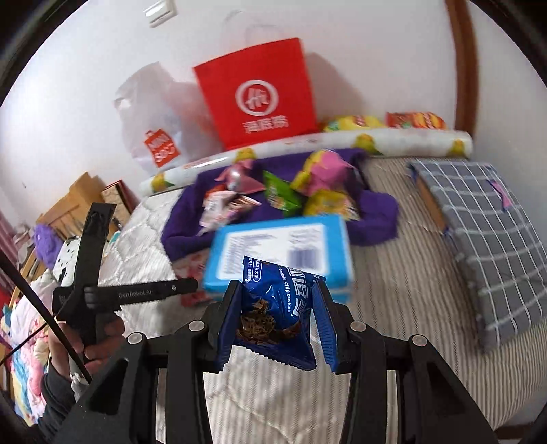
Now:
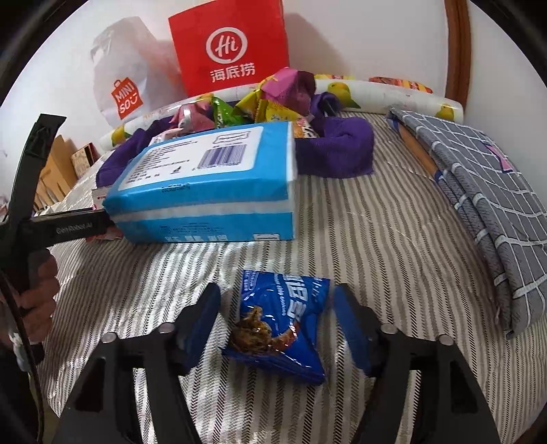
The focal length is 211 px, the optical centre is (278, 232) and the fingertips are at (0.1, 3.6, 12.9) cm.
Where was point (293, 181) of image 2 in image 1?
[354, 280]
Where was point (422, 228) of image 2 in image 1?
[429, 283]
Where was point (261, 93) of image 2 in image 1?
[311, 176]
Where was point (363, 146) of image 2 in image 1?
[392, 220]
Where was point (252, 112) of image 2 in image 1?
[304, 191]
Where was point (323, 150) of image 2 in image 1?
[364, 229]
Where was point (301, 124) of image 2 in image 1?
[345, 204]
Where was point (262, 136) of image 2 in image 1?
[328, 239]
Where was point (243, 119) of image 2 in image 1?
[296, 194]
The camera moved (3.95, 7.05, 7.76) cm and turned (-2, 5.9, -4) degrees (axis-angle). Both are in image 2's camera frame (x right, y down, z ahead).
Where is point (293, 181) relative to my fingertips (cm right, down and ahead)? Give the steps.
Match in image 1: (354, 280)
Lens distortion: small
With the camera's turn undone = (354, 280) rotated by (2, -5.9, 4) degrees = (327, 275)
Shift in y = 275 - 181 = 94 px
Pixels from centre = 275 - 232 = 43 px
Depth = (focal length * move down - pixels from centre * move ahead) / shift = (211 * 7.05 - 43 * 7.76) / 94 = (1487.55 - 333.68) / 94 = 1153.87 / 94 = 12.3 cm
Right of the camera = (x - centre x) * depth / focal length = (293 - 278) * 12.3 / 211 = 0.9 cm
Down from the camera = (y - centre y) * depth / focal length = (181 - 232) * 12.3 / 211 = -3.0 cm
Offset = (right, down, depth) - fingertips = (0.9, -3.0, 12.3) - (0.1, 3.6, 12.9) = (0.8, -6.6, -0.6) cm
Is that point where the fingertips would close? no
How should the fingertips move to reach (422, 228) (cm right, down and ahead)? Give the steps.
Match in image 1: (429, 283)
Lens distortion: too large to triangulate
Depth by eye ≈ 14.7 cm
Right of the camera ≈ 12.1 cm
Down from the camera ≈ -0.3 cm
Offset = (right, down, depth) - fingertips = (12.1, -0.3, 14.7) - (0.1, 3.6, 12.9) = (12.0, -3.9, 1.8) cm
Is that point where the fingertips would close? no
